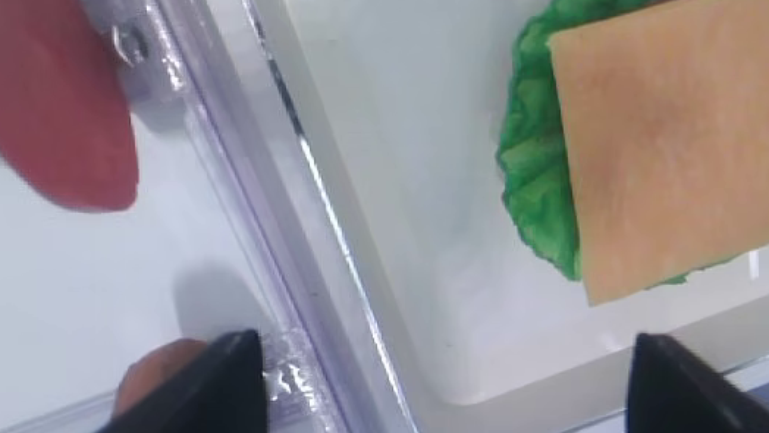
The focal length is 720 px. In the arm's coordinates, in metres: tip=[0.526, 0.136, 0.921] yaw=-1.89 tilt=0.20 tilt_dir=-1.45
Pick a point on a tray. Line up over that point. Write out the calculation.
Tray: at (413, 257)
Where the gripper would land: (372, 163)
Offset right in the image: about 0.014 m
Offset up in the image: about -0.037 m
Image right, in the arm's axes = (cos(yaw), sin(yaw)) = (cos(-1.89), sin(-1.89)) = (-0.314, -0.949)
Image up, in the arm's axes = (-sin(yaw), cos(yaw)) = (0.949, -0.314)
Move = offset right * image right + offset up * image up = 0.014 * (-0.314, -0.949) + (-0.037) * (0.949, -0.314) = (-0.040, -0.002) m
New position = tip + move = (0.526, 0.136) + (-0.040, -0.002) = (0.486, 0.134) m
Distance to move = sqrt((-0.040)^2 + (-0.002)^2) = 0.040 m
Lined up already (within 0.02 m)? 0.040 >= 0.02, so no
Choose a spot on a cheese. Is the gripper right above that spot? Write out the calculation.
Cheese: at (694, 128)
Where the gripper would land: (372, 163)
Offset right in the image: about 0.090 m
Offset up in the image: about 0.019 m
Image right, in the arm's axes = (cos(yaw), sin(yaw)) = (cos(-1.89), sin(-1.89)) = (-0.314, -0.949)
Image up, in the arm's axes = (-sin(yaw), cos(yaw)) = (0.949, -0.314)
Move = offset right * image right + offset up * image up = 0.090 * (-0.314, -0.949) + 0.019 * (0.949, -0.314) = (-0.010, -0.091) m
New position = tip + move = (0.526, 0.136) + (-0.010, -0.091) = (0.516, 0.045) m
Distance to move = sqrt((-0.010)^2 + (-0.091)^2) = 0.092 m
Lined up (within 0.02 m)? 0.092 >= 0.02, so no
